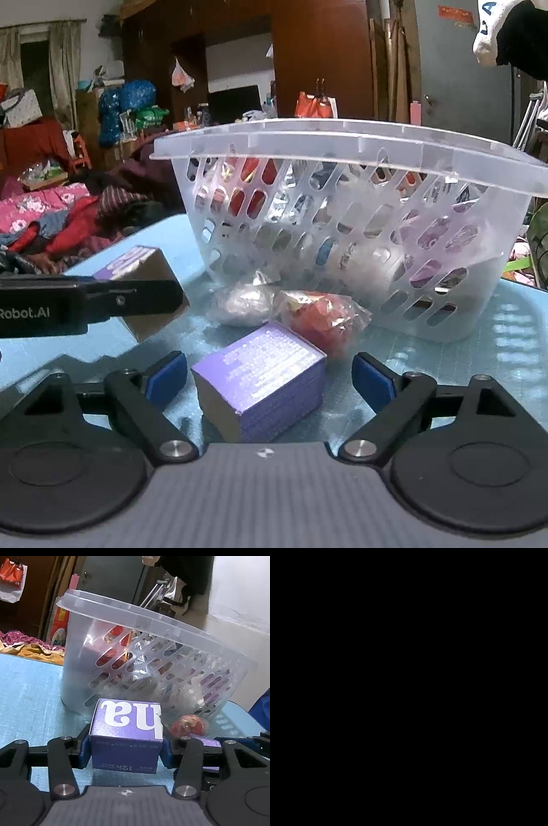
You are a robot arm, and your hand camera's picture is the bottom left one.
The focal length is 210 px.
The purple box near (127, 729) from the basket near (152, 652), distance (cm)? Approximately 10.8 cm.
Do you know how wide the purple box near (127, 729) is (cm)? I'd say 4.4 cm.
Which is the more faraway one, the purple box near (127, 729) or the basket near (152, 652)? the basket
